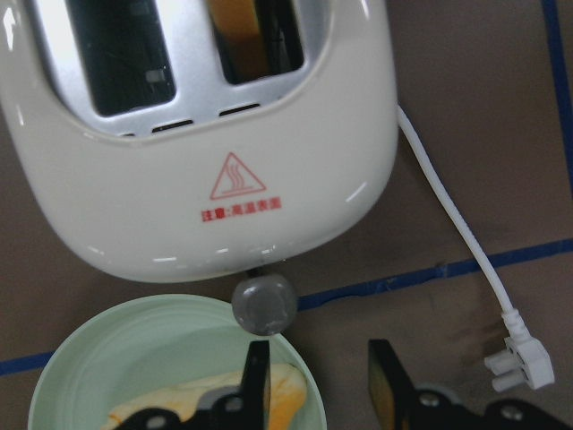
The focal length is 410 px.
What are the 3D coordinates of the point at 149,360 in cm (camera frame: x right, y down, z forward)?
(-9.9, 10.4, 28.9)

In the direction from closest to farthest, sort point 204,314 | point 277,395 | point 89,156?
1. point 89,156
2. point 277,395
3. point 204,314

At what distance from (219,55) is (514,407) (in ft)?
0.429

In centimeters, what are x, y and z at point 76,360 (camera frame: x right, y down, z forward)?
(-14.5, 10.0, 27.8)

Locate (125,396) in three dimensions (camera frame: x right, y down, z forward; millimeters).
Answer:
(-117, 129, 290)

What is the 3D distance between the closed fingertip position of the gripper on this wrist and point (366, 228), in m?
0.146

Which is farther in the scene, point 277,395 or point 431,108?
point 431,108

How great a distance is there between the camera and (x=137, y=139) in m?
0.130

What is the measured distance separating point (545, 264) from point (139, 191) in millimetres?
286

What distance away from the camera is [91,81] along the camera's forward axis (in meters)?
0.134

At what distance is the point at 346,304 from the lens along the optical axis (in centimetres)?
29.4

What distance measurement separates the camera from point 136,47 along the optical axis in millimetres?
157

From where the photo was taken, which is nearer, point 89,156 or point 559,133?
point 89,156

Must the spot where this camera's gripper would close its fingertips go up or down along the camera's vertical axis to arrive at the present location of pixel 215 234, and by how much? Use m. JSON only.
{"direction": "up", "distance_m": 0.053}

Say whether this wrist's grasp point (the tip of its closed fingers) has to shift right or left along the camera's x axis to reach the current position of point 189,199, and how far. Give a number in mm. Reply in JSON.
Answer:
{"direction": "left", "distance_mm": 43}

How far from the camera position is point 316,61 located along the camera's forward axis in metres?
0.131

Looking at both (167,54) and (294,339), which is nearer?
(167,54)

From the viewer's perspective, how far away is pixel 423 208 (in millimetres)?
290

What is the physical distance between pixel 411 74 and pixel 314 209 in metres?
0.192

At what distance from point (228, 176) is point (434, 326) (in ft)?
0.742

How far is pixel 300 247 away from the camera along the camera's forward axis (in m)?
0.138

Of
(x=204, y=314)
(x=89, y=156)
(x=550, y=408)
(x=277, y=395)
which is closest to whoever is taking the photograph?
(x=89, y=156)

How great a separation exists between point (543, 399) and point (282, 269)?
0.707 feet

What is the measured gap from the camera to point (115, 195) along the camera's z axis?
0.131 m

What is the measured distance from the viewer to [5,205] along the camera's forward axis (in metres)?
0.283

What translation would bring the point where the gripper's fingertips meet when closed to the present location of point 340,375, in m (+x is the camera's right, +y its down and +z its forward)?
(0.024, 0.057, 0.138)

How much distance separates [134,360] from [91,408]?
0.047 m
